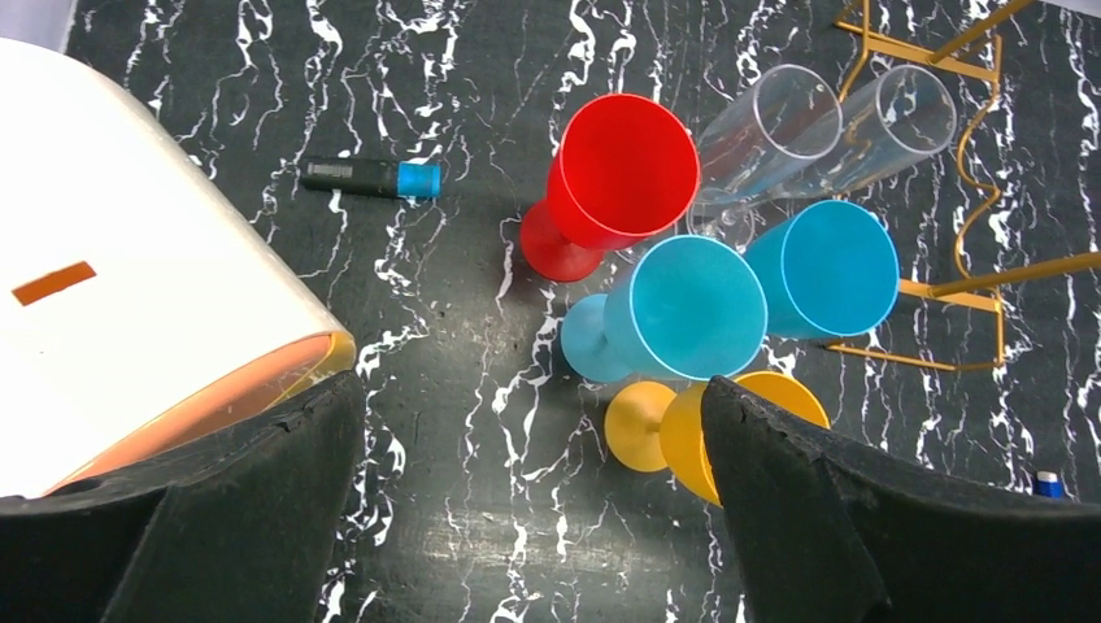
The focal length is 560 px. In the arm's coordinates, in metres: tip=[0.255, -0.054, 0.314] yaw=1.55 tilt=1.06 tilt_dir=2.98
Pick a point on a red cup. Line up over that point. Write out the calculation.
Red cup: pixel (625, 168)
Going straight down, the gripper lands at: (448, 401)
Error right in the picture ≈ 0.103 m
Error up in the picture ≈ 0.151 m
Picture right, in the arm's axes = (cos(yaw), sin(yaw)) = (cos(1.55), sin(1.55)) = (0.021, 1.000)
Picture up, in the arm's axes = (-sin(yaw), cos(yaw)) = (-1.000, 0.021)
Move = error right × picture right + error up × picture up = 0.103 × (0.021, 1.000) + 0.151 × (-1.000, 0.021) = (-0.149, 0.106) m
Target = tip + move = (0.255, -0.054) + (-0.149, 0.106) = (0.106, 0.052) m
Distance to move = √((-0.149)² + 0.106²) = 0.183 m
Lined up before moving (within 0.02 m)? 0.183 ≥ 0.02, so no
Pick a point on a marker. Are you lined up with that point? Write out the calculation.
Marker: pixel (361, 175)
Going straight down, the gripper lands at: (448, 401)
Error right in the picture ≈ -0.073 m
Error up in the picture ≈ 0.173 m
Picture right, in the arm's axes = (cos(yaw), sin(yaw)) = (cos(1.55), sin(1.55)) = (0.021, 1.000)
Picture up, in the arm's axes = (-sin(yaw), cos(yaw)) = (-1.000, 0.021)
Move = error right × picture right + error up × picture up = -0.073 × (0.021, 1.000) + 0.173 × (-1.000, 0.021) = (-0.175, -0.069) m
Target = tip + move = (0.255, -0.054) + (-0.175, -0.069) = (0.080, -0.123) m
Distance to move = √((-0.175)² + (-0.069)²) = 0.188 m
Lined up (within 0.02 m)? 0.188 ≥ 0.02, so no
